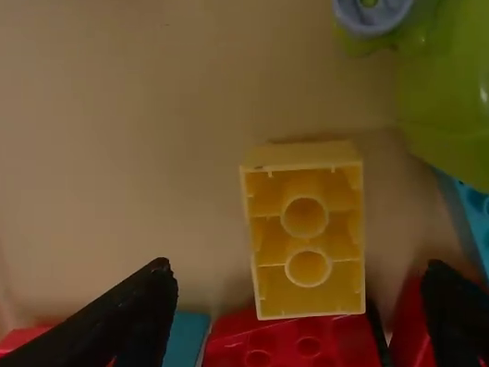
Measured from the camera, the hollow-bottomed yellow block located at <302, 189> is 0.099m away.
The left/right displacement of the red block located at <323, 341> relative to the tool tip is 0.008m right.
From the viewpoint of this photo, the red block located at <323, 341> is 0.110m away.
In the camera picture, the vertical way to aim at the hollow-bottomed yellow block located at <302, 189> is up.
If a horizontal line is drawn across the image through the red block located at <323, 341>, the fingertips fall above it.
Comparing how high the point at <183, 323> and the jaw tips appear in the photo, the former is lower.
